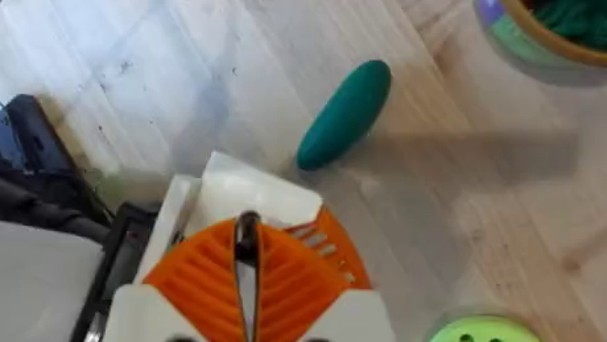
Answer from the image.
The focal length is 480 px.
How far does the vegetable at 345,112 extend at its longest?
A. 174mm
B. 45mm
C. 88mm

C

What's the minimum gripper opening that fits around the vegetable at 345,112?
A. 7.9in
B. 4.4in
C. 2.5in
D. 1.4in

D

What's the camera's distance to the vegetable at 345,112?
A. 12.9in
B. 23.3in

A

